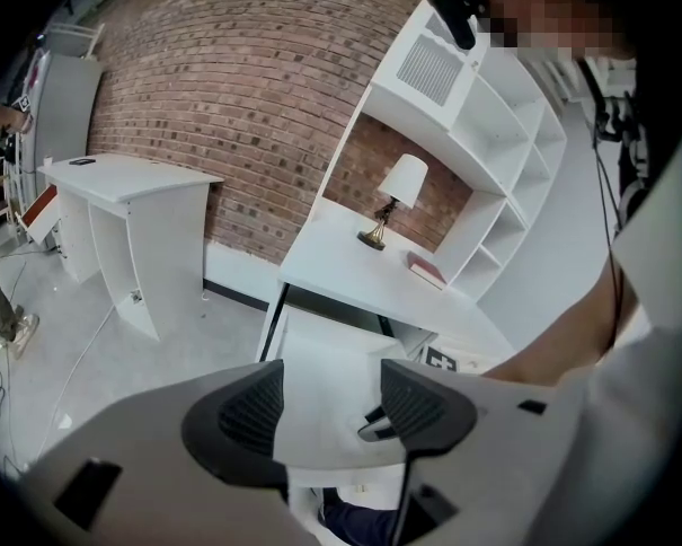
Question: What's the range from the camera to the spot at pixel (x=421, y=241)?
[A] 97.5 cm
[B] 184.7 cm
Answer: A

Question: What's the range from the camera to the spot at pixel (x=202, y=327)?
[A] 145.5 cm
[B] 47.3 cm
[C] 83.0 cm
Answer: C

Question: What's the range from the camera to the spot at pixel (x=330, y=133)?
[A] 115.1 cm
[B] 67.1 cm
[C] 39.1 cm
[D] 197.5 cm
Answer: B

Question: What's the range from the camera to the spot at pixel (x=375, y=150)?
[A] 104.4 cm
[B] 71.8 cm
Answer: B

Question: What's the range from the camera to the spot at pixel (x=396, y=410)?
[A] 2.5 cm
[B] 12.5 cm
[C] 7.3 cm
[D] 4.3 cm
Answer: C

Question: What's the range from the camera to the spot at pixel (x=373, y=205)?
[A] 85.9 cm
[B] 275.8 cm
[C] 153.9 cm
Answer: A

